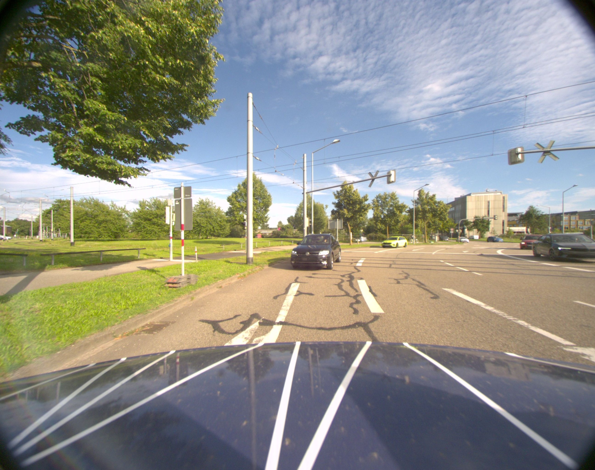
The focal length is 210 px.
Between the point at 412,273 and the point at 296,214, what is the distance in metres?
25.9

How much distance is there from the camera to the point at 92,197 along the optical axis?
39.7 m

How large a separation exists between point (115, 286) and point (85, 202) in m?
48.0

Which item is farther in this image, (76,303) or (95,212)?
(95,212)

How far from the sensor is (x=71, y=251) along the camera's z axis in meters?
22.2

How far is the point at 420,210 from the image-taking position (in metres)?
38.3

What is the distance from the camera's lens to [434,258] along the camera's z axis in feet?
46.5

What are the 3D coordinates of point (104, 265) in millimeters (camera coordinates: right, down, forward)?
(-10666, 1518, 11447)

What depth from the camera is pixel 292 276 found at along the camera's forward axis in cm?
861

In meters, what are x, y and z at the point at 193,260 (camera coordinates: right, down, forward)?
(-7.27, 1.62, 14.43)

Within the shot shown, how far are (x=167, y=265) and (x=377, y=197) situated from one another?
1368 inches

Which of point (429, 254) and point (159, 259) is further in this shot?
point (429, 254)

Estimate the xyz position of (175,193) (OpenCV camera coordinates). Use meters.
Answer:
(-3.47, -1.23, 5.90)

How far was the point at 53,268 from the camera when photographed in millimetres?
9544

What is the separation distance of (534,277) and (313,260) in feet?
26.9

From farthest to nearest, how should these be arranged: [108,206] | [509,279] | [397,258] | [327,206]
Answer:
[327,206]
[108,206]
[397,258]
[509,279]

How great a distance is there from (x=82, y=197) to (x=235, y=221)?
34.2 metres

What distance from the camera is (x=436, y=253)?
18.3m

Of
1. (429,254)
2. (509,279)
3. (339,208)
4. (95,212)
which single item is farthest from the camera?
(95,212)

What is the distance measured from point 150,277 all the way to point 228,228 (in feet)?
149

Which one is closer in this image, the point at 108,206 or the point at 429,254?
the point at 429,254

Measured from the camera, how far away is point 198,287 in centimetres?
626

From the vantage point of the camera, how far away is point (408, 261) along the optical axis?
42.2 ft
